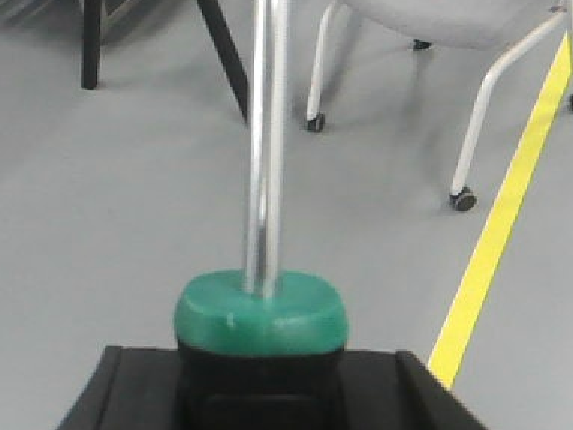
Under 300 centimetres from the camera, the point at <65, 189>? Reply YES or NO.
YES
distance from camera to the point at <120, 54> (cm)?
230.6 centimetres
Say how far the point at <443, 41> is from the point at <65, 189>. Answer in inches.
38.8 inches
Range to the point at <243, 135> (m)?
1.910 metres
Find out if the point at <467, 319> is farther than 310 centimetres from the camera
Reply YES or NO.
NO
